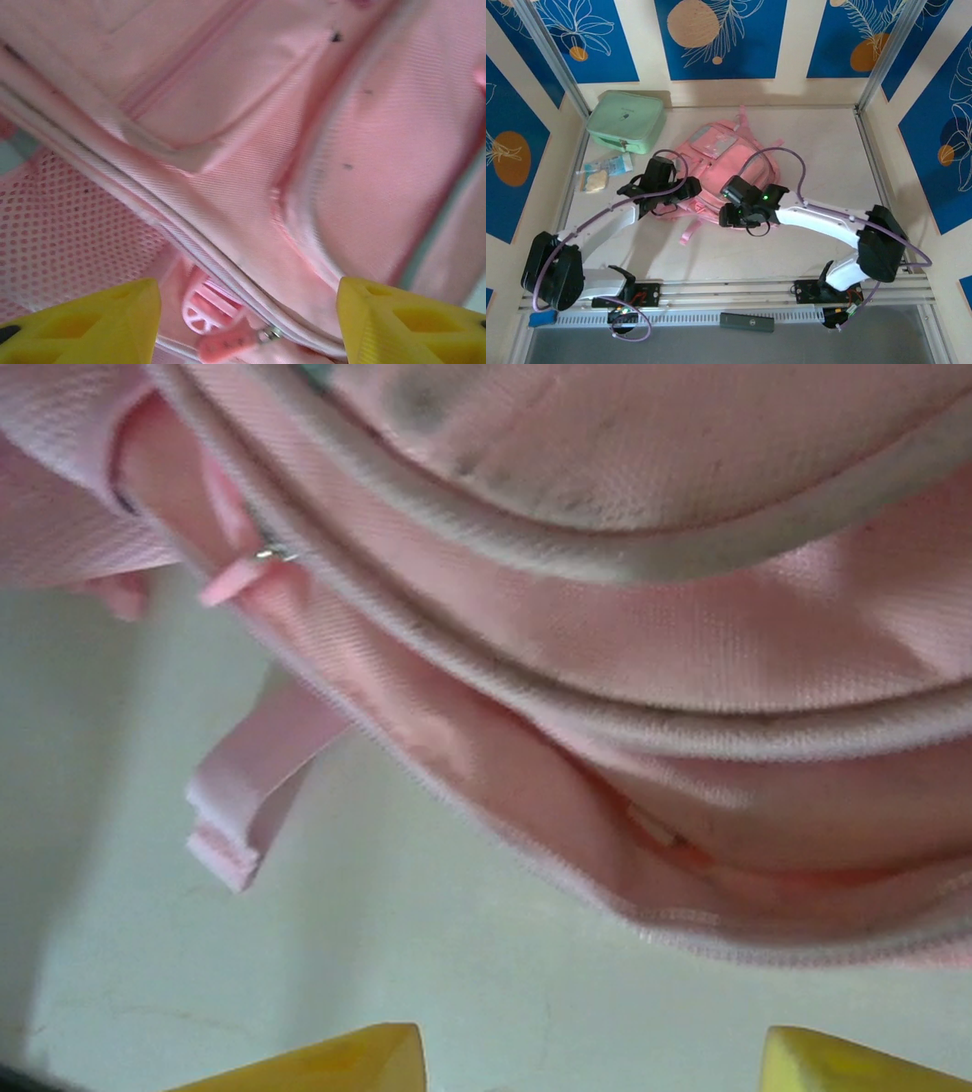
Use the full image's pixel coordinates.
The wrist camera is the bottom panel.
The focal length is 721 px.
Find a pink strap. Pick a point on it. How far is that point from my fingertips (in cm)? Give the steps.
Where the fingertips would meet: pixel (594, 1061), depth ~ 9.4 cm
Pink strap: pixel (248, 795), depth ~ 21.8 cm
Ahead = object depth - fingertip depth = 21.8 - 9.4 = 12.4 cm
Right of the fingertips ~ -10.3 cm
Down from the fingertips ~ -3.6 cm
Total distance = sqrt(ahead**2 + right**2 + down**2) = sqrt(12.4**2 + (-10.3)**2 + (-3.6)**2) = 16.5 cm
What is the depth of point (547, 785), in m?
0.126
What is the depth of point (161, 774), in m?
0.238
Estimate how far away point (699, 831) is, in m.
0.121
